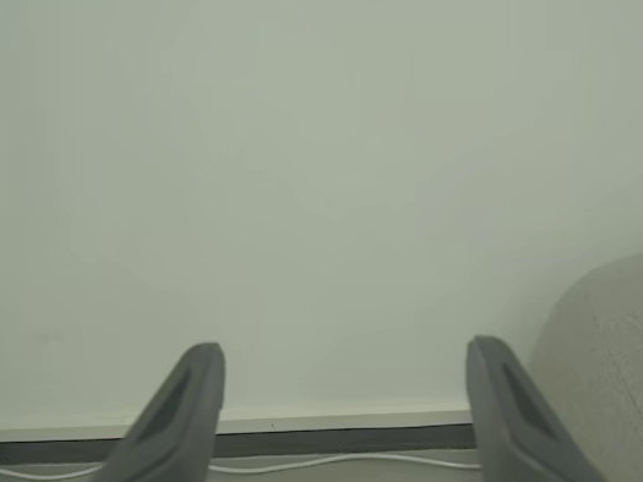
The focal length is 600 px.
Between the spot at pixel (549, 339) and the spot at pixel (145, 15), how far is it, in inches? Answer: Around 18.2 in, point to point.
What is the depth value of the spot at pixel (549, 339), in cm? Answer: Roughly 49.0 cm from the viewpoint.
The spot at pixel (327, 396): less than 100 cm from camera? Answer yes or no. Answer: yes
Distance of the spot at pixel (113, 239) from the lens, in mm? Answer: The depth is 693 mm.
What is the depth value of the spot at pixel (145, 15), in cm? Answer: Maybe 58.0 cm.
